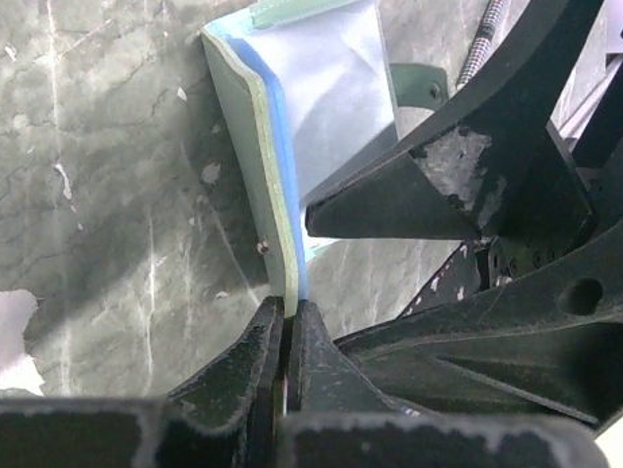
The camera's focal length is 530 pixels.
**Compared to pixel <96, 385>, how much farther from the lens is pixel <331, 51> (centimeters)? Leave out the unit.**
4.4

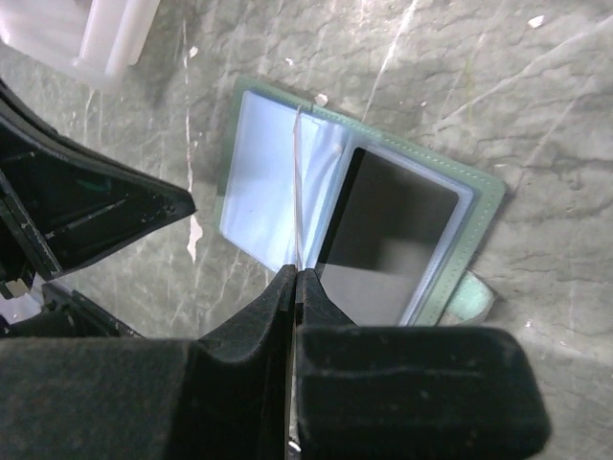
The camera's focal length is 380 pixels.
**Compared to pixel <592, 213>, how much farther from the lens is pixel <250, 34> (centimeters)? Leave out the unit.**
8.3

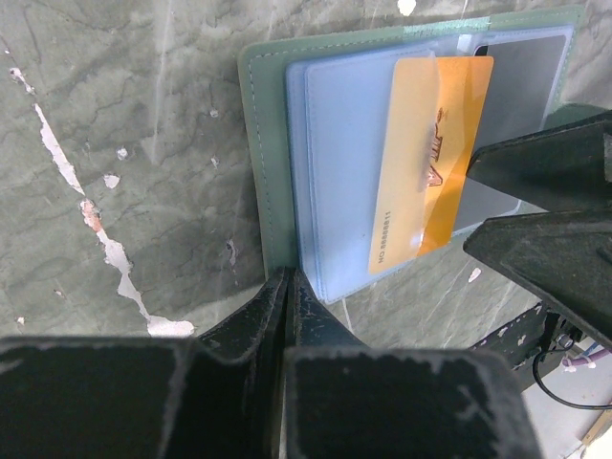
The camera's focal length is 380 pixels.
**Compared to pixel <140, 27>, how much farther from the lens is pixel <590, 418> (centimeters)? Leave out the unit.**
52.0

